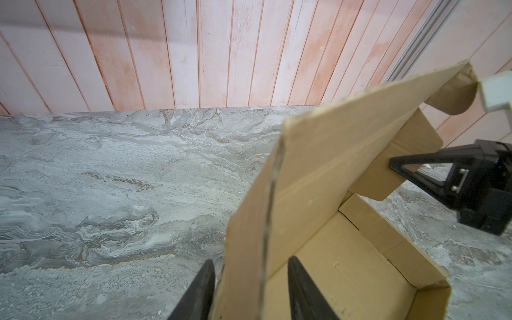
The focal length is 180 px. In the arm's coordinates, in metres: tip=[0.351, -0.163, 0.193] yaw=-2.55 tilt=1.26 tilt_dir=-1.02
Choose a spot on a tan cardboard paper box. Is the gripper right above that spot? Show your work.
Tan cardboard paper box: pixel (358, 271)
Where the gripper would land: below the picture
Gap right in the picture ≈ 0.201 m
Gap up in the picture ≈ 0.058 m
Picture right, in the arm's axes = (cos(yaw), sin(yaw)) = (cos(-2.55), sin(-2.55)) = (-0.830, -0.558)
Picture up, in the arm's axes = (-sin(yaw), cos(yaw)) = (0.558, -0.830)
Move = gap right * picture right + gap up * picture up = 0.201 * (-0.830, -0.558) + 0.058 * (0.558, -0.830) = (-0.134, -0.160) m
Goal = tip + move = (0.351, -0.163) + (-0.134, -0.160) = (0.217, -0.323) m
Distance to move = sqrt((-0.134)^2 + (-0.160)^2) = 0.209 m
Lined up (within 0.02 m)? 0.209 >= 0.02, so no
